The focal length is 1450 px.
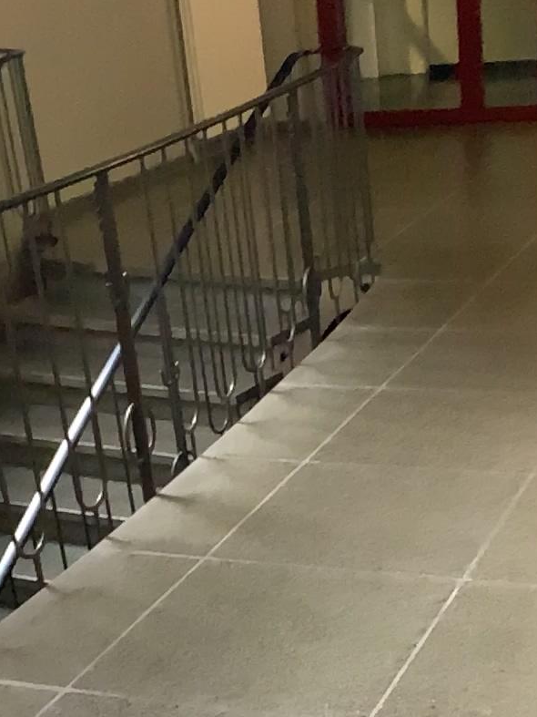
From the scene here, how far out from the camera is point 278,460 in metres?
4.22

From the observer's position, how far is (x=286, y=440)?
438 cm

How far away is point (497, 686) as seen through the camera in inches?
113

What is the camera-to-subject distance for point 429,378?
480 cm

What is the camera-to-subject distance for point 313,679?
2979 mm

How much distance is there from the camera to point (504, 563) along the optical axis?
341 cm
